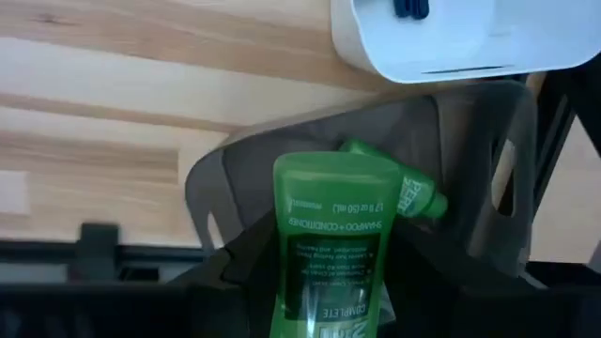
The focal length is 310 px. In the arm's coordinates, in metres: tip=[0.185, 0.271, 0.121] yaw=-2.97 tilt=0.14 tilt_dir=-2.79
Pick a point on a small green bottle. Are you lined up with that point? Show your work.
Small green bottle: at (333, 235)
Going straight down, the gripper lands at: (331, 221)
Gap right in the image ≈ -0.006 m
Gap up in the image ≈ 0.012 m (as if seen from straight overhead; perspective puts the point's pixel below the landing spot)
Image right, in the arm's axes = (cos(yaw), sin(yaw)) = (cos(-2.97), sin(-2.97)) = (-0.985, -0.171)
Image up, in the arm's axes = (-sin(yaw), cos(yaw)) = (0.171, -0.985)
Move = gap right · image right + gap up · image up = -0.006 · (-0.985, -0.171) + 0.012 · (0.171, -0.985) = (0.008, -0.011) m
New position = tip + move = (0.185, 0.271) + (0.008, -0.011) = (0.193, 0.260) m
Distance to move = √(0.008² + (-0.011)²) = 0.014 m
Lined up (within 0.02 m)? 0.014 < 0.02, so yes
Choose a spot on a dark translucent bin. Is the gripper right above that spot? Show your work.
Dark translucent bin: at (488, 188)
Going straight down, the gripper lands at: (331, 221)
Gap right in the image ≈ 0.159 m
Gap up in the image ≈ -0.042 m (as if seen from straight overhead; perspective puts the point's pixel above the landing spot)
Image right, in the arm's axes = (cos(yaw), sin(yaw)) = (cos(-2.97), sin(-2.97)) = (-0.985, -0.171)
Image up, in the arm's axes = (-sin(yaw), cos(yaw)) = (0.171, -0.985)
Move = gap right · image right + gap up · image up = 0.159 · (-0.985, -0.171) + (-0.042) · (0.171, -0.985) = (-0.164, 0.014) m
New position = tip + move = (0.185, 0.271) + (-0.164, 0.014) = (0.021, 0.285) m
Distance to move = √((-0.164)² + 0.014²) = 0.165 m
Lined up (within 0.02 m)? 0.165 ≥ 0.02, so no
